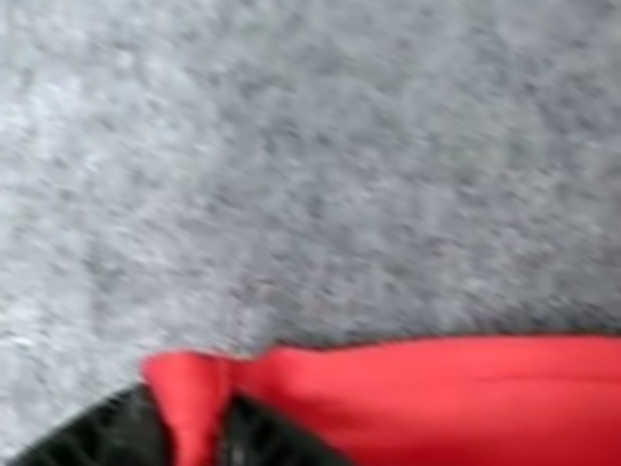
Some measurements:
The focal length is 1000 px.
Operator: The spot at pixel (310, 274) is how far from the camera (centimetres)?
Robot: 14.1
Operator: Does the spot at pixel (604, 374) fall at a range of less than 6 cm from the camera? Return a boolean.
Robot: false
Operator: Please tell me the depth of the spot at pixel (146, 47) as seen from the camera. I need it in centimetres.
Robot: 12.7
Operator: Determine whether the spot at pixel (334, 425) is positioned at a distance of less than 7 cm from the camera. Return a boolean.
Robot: false
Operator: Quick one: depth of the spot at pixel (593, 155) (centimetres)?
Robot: 13.9
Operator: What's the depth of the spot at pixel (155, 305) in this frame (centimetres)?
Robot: 14.1
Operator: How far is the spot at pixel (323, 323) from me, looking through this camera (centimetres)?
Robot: 14.4
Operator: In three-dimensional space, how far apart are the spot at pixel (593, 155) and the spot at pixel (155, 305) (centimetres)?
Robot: 6.3
